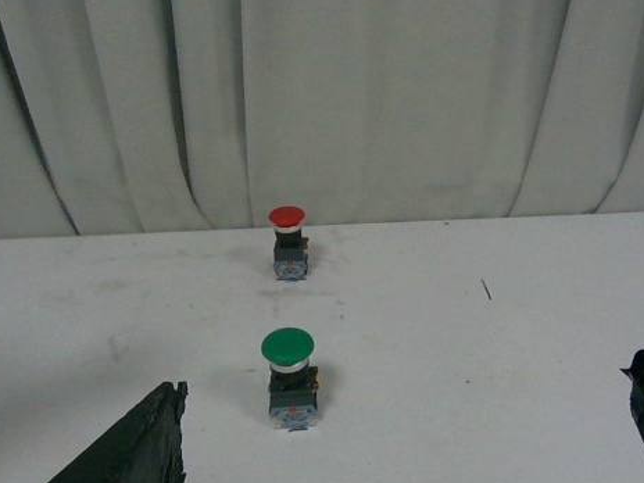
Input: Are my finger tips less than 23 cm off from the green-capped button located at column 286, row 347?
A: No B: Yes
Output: A
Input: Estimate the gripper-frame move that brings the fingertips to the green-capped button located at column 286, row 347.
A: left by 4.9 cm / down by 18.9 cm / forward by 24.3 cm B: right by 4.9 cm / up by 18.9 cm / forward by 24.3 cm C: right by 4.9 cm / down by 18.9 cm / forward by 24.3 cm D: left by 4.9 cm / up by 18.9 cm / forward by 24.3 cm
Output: A
